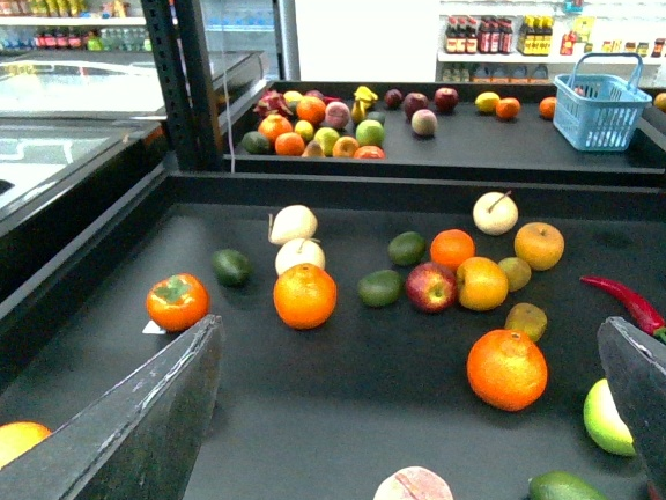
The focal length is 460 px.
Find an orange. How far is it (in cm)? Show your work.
Pixel: (507, 366)
Opposite edges: (480, 397), (534, 343)
Size in pixels = sqrt((534 - 480)**2 + (397 - 343)**2) = 76 px
Physical size ~ 9.6 cm
Distance = focal length * physical size / size in pixels = 460 * 9.6 / 76 = 58.1 cm
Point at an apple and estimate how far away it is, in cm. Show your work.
Pixel: (430, 281)
Opposite edges: (405, 287), (456, 287)
Size in pixels = 456 - 405 = 51 px
Physical size ~ 8.1 cm
Distance = focal length * physical size / size in pixels = 460 * 8.1 / 51 = 73.1 cm
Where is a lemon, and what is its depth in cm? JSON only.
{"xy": [487, 102], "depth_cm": 168.6}
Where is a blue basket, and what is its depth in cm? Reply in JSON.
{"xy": [597, 117], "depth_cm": 135.4}
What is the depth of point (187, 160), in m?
1.032
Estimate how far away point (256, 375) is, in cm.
64.0
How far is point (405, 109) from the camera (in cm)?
165.5
